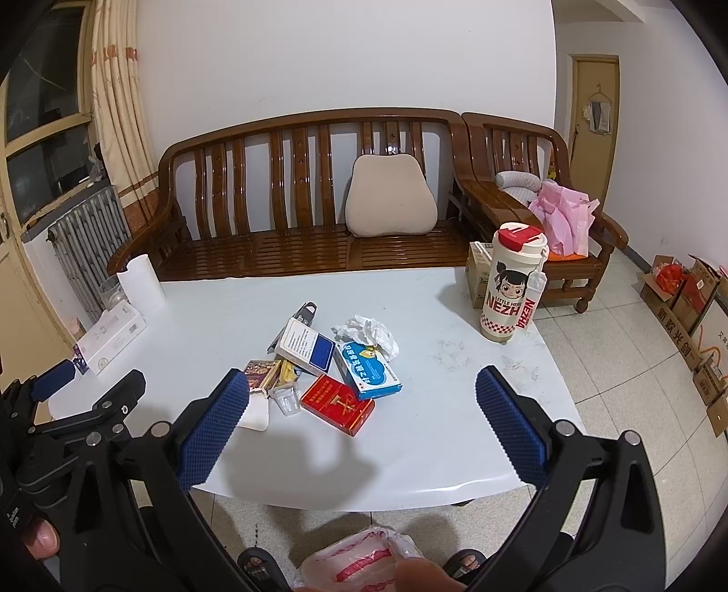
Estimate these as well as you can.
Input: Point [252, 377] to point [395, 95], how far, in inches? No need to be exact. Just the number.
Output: 55
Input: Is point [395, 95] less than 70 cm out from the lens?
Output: Nope
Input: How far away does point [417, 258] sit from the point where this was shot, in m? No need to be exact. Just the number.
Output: 1.09
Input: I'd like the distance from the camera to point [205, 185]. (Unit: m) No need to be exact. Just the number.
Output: 1.29
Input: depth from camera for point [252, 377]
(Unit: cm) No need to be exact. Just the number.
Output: 37
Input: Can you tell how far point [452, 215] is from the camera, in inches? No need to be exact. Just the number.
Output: 57
